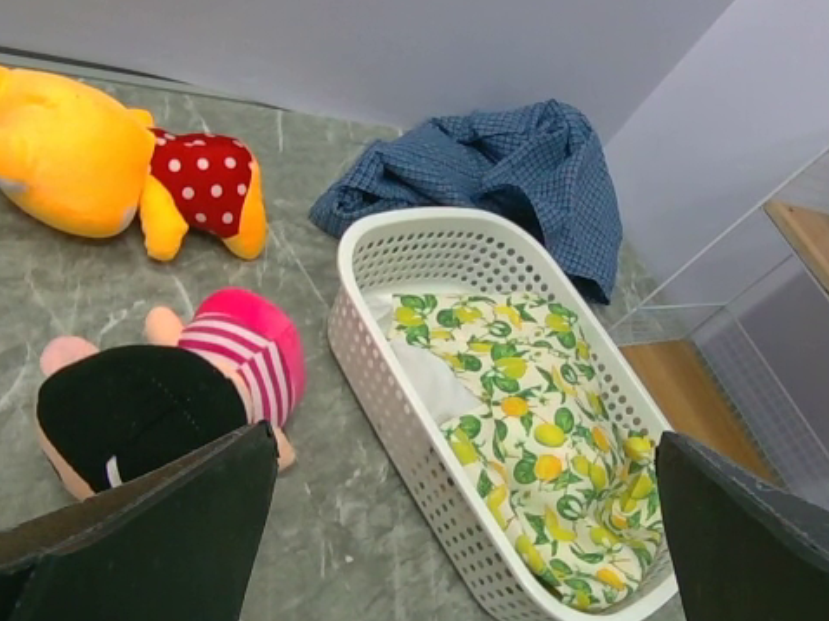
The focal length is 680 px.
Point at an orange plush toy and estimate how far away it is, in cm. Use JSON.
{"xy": [87, 163], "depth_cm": 42.5}
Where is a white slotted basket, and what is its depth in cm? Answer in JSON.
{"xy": [415, 250], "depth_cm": 58.5}
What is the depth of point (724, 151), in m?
0.889
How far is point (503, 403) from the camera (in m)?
0.521
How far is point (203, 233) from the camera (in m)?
0.537
